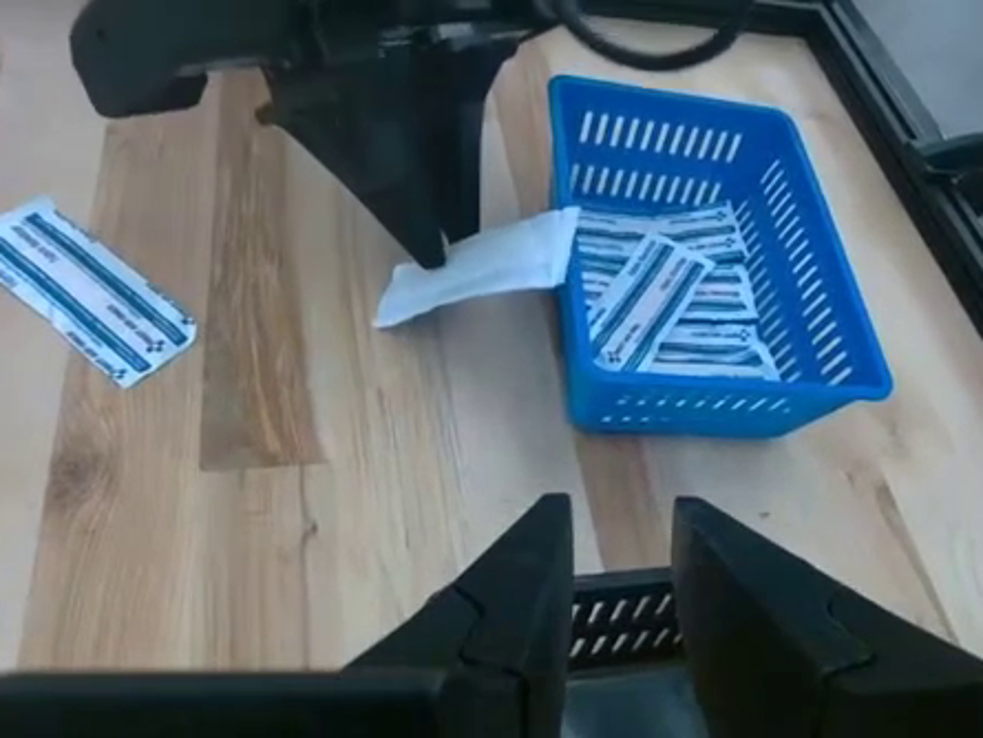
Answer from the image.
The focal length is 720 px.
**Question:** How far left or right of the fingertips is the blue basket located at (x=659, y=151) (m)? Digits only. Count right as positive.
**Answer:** 0.037

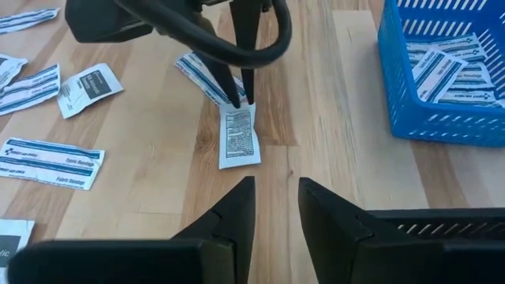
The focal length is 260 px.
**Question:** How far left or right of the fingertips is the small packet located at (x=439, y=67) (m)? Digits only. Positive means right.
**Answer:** 0.161

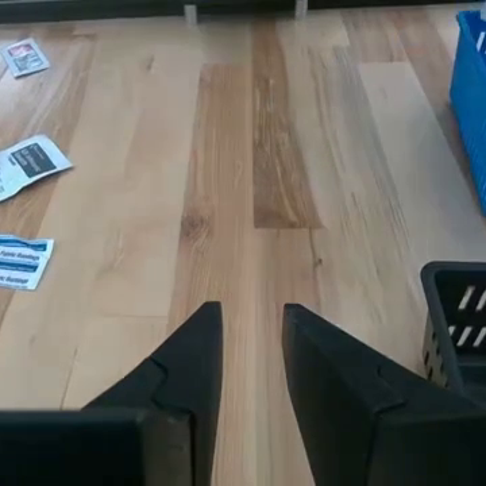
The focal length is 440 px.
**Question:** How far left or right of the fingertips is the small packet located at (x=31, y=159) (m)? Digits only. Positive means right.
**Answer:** -0.138

